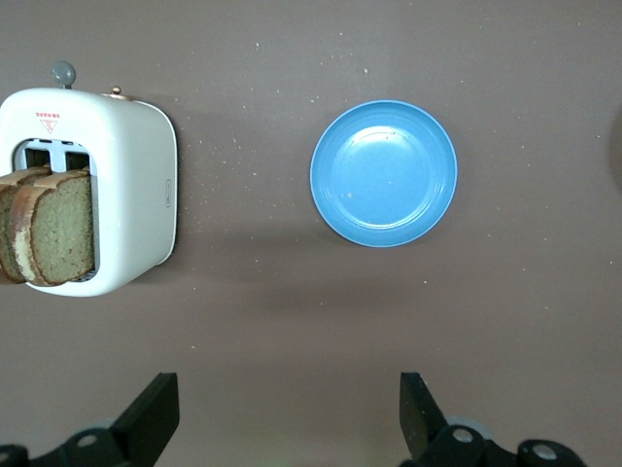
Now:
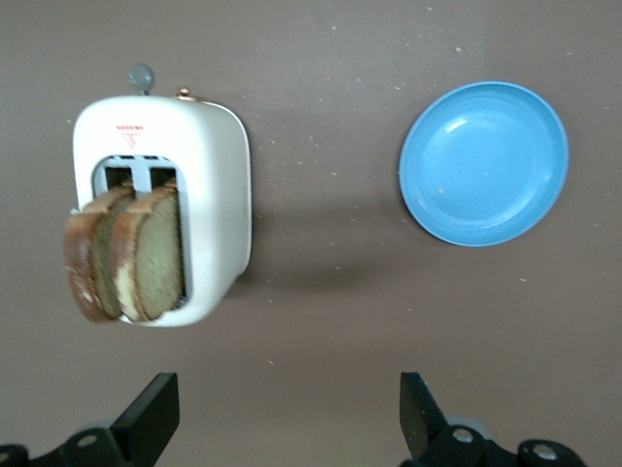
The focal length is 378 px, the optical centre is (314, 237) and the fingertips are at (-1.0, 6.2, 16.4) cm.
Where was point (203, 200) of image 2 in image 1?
[112, 184]
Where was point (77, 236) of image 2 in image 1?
out of view
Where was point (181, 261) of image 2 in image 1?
[91, 237]
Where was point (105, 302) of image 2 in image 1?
[7, 264]
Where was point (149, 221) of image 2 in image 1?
[51, 195]
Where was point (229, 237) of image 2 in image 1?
[143, 221]
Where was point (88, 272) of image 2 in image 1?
out of view
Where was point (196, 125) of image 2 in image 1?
[109, 119]
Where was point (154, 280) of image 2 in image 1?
[57, 249]
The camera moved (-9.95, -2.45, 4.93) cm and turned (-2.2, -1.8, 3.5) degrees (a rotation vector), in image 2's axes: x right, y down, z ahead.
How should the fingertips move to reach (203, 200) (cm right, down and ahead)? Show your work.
Match in image 1: (112, 184)
Lens distortion: small
Without the rotation = (112, 184) rotated by (2.2, 1.8, -3.5) degrees = (123, 182)
Shift in x = 123 - 203 = -80 px
Pixels from centre = 123 - 314 = -191 px
Depth = (focal length * move right - pixels from centre * move ahead) / shift = (378 * (-9.95) - (-191) * 4.93) / (-80) = (-3761.1 - (-941.63)) / (-80) = -2819.47 / (-80) = 35.2 cm
Right of the camera = (x - centre x) * depth / focal length = (203 - 314) * 35.2 / 378 = -10.3 cm
Down from the camera = (y - centre y) * depth / focal length = (200 - 237) * 35.2 / 378 = -3.4 cm
From the fingertips = (right, down, depth) - fingertips = (-10.3, -3.4, 35.2) - (-1.0, 6.2, 16.4) = (-9.3, -9.6, 18.8) cm
Between the fingers? no
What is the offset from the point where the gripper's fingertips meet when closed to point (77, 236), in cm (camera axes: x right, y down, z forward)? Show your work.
Match in image 1: out of view, so can't triangulate
Estimated depth ≈ 28.0 cm
Right of the camera ≈ -17.8 cm
Down from the camera ≈ 0.0 cm
From the fingertips = (right, down, depth) - fingertips = (-17.8, 0.0, 28.0) - (-1.0, 6.2, 16.4) = (-16.8, -6.2, 11.6) cm
Between the fingers? no
